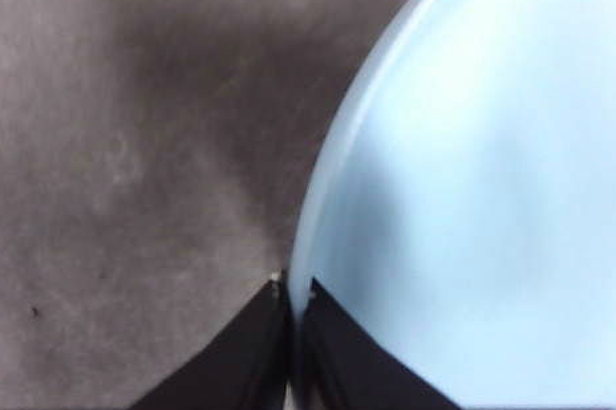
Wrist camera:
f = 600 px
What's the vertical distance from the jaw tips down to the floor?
11.4 centimeters
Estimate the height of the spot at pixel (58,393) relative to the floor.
0.0 centimeters
